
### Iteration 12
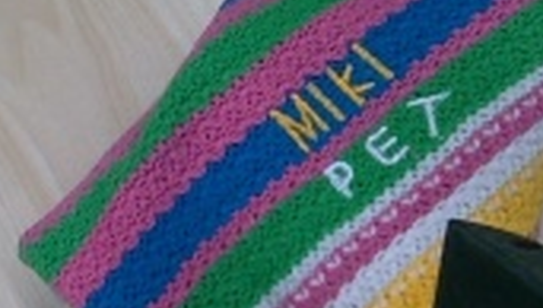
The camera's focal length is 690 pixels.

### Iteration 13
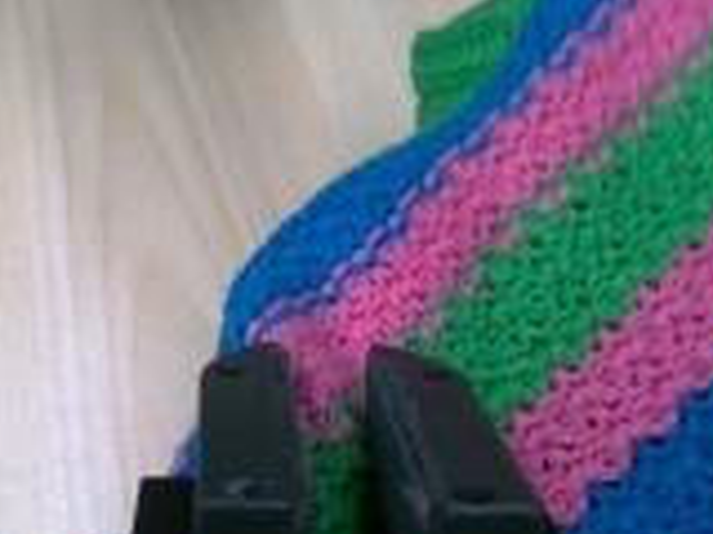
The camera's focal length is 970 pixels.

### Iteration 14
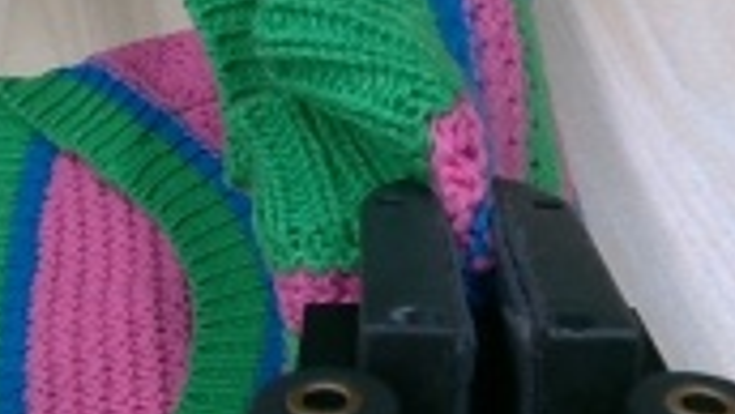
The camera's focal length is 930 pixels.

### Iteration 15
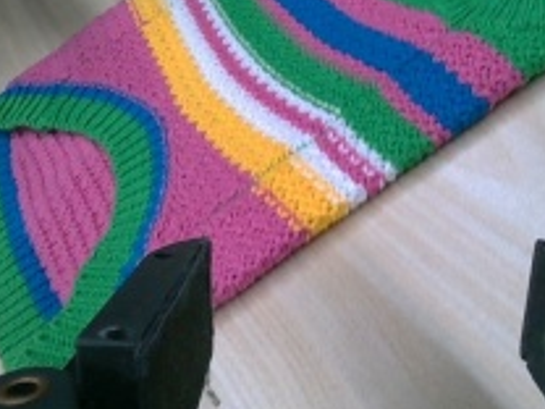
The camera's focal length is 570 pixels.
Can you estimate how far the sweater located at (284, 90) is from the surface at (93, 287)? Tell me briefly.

They're about 9.0cm apart.

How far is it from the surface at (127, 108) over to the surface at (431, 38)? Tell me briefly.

approx 11.7cm

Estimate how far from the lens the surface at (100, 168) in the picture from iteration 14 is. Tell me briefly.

Maybe 21.8cm.

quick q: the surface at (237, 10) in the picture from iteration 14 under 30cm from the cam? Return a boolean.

True

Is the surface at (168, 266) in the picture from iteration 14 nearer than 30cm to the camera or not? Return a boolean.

True

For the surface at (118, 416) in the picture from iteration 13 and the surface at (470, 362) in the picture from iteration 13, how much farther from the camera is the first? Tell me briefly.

About 5.6cm.

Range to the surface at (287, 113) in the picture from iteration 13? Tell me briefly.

That's 18.7cm.

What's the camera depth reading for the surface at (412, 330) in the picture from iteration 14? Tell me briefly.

Roughly 7.4cm from the viewpoint.

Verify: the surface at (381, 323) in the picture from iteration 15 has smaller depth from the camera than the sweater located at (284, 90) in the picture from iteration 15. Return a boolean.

True

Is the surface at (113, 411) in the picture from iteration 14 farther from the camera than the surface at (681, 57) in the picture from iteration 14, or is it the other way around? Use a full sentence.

That would be the surface at (681, 57) in the picture from iteration 14.

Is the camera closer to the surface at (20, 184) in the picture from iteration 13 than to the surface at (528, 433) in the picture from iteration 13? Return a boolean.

False

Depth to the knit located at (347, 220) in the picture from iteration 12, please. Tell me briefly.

About 16.7cm.

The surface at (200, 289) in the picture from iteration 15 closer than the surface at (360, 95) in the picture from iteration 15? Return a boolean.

True

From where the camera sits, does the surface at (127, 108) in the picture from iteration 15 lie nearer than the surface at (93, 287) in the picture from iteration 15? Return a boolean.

False

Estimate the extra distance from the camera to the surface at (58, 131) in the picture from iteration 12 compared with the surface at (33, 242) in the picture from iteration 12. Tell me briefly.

Around 5.7cm deeper.

